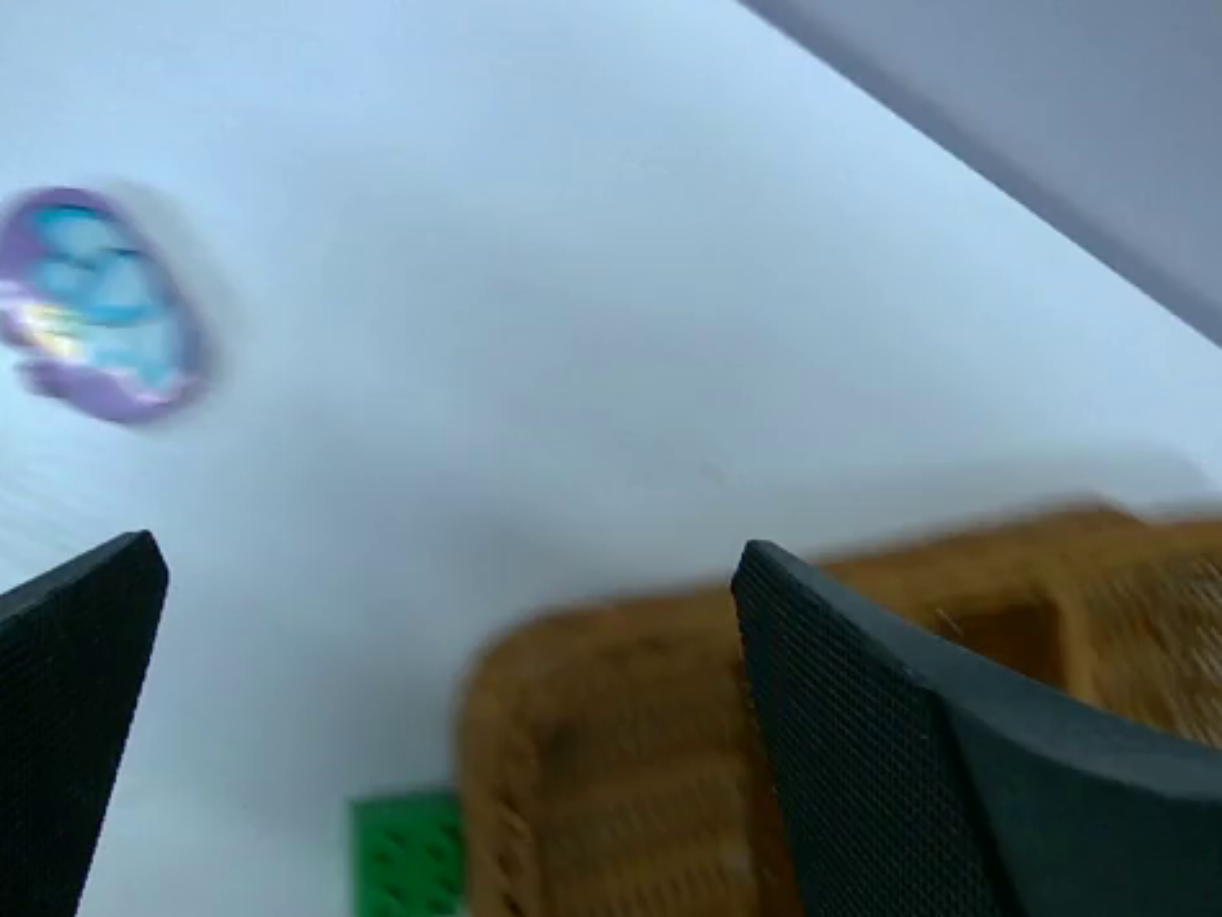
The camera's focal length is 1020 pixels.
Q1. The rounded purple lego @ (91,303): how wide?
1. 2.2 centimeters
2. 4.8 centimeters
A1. 2.

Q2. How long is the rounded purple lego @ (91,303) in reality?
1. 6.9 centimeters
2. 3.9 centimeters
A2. 1.

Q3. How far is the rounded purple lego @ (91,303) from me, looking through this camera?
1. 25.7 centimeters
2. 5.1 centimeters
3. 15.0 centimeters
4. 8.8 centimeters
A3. 1.

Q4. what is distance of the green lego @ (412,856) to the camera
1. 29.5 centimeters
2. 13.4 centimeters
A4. 1.

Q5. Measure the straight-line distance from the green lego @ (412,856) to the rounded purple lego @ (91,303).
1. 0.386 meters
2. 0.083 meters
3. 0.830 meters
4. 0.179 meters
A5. 4.

